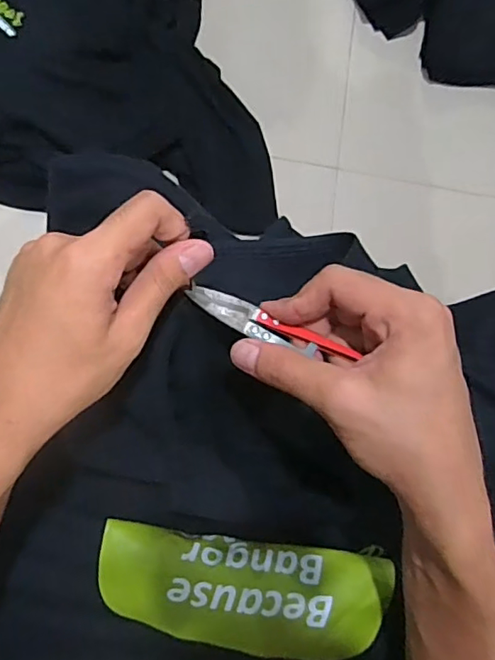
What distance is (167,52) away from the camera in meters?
0.837

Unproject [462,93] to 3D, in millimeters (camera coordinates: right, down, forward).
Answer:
(349, -384, 921)

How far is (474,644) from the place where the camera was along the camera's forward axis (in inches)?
11.07

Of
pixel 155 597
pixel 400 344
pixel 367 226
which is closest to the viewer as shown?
pixel 400 344

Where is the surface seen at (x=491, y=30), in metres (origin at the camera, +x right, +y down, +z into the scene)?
(0.405, -0.496, 0.945)

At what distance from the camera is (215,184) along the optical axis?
846 mm

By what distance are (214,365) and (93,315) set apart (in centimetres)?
9.2

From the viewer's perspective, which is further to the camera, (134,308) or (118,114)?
(118,114)

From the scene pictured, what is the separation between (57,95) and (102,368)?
635 mm

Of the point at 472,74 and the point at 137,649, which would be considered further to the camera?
the point at 472,74

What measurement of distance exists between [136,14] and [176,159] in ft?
0.679

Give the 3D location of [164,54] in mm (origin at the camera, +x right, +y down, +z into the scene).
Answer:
(-123, -409, 837)

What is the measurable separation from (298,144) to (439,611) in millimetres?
738

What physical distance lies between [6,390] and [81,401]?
0.033 m

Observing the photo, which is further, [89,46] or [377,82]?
[377,82]

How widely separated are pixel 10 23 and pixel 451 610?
828 millimetres

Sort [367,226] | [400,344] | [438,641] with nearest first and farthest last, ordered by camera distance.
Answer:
1. [400,344]
2. [438,641]
3. [367,226]

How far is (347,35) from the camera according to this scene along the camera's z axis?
914 millimetres

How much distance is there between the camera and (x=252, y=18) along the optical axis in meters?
0.885

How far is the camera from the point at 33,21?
74.3 centimetres

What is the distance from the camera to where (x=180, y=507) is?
1.199 feet

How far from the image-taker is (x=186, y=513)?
36.9 centimetres

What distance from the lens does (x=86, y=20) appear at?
0.771m
